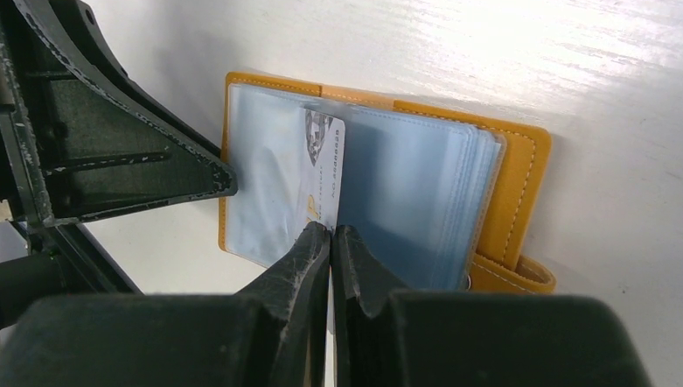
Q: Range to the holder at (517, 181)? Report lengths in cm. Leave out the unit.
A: 13
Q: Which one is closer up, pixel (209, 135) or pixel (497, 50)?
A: pixel (497, 50)
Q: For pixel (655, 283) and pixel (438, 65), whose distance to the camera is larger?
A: pixel (438, 65)
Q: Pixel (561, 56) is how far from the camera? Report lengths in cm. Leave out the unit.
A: 12
